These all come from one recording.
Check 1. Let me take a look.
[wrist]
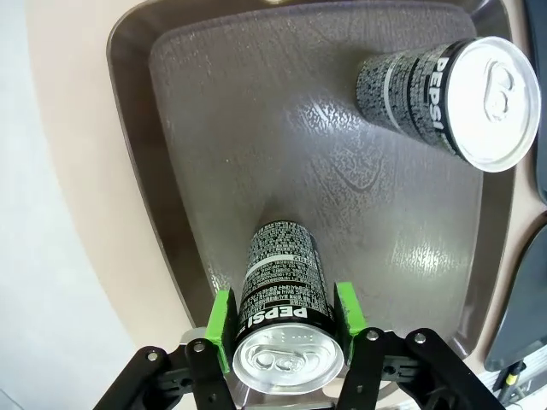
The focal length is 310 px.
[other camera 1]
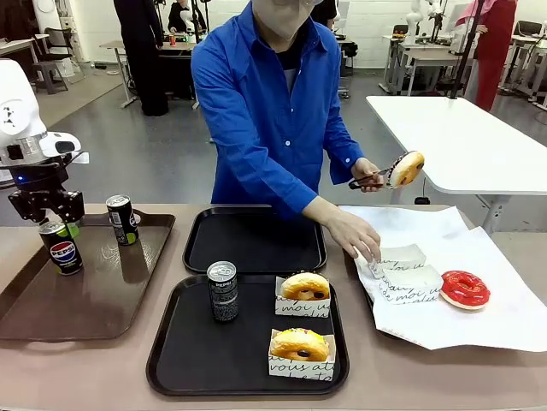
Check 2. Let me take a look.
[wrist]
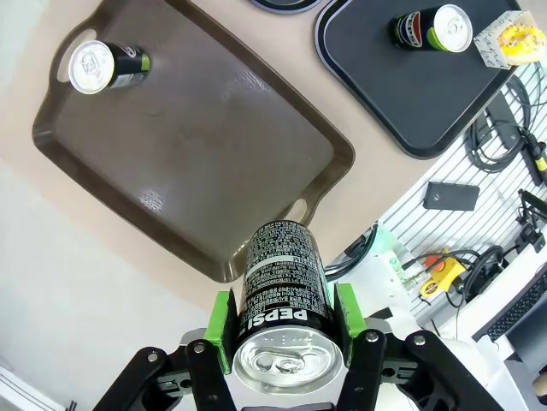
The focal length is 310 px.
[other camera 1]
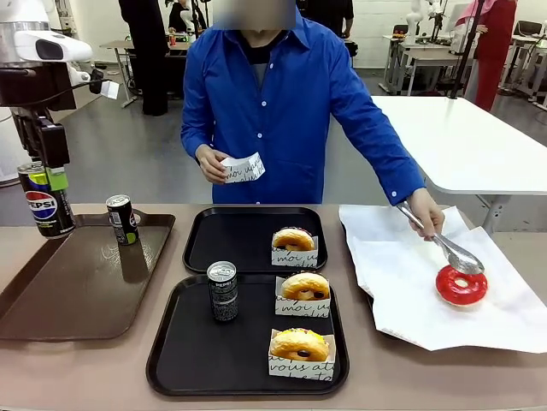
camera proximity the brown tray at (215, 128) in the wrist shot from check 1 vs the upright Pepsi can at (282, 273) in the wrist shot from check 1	The upright Pepsi can.
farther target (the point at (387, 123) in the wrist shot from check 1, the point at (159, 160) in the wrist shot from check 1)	The point at (159, 160) in the wrist shot from check 1.
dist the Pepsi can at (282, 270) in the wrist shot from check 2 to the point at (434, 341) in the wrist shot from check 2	3 inches.
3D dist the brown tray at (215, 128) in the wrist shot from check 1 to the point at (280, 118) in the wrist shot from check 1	2 inches.
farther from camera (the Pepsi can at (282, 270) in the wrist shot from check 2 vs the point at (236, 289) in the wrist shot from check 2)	The point at (236, 289) in the wrist shot from check 2.
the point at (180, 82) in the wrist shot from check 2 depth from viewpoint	14 inches.
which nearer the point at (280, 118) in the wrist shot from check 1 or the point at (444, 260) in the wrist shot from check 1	The point at (280, 118) in the wrist shot from check 1.
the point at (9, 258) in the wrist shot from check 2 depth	18 inches.
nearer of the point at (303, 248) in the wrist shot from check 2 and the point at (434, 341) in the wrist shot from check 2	The point at (434, 341) in the wrist shot from check 2.
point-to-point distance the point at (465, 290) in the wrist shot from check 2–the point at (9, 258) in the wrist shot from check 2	43 inches.
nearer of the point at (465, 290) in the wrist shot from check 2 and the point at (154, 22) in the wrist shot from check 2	The point at (154, 22) in the wrist shot from check 2.
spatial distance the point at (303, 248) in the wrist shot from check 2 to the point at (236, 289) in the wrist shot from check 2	15 inches.
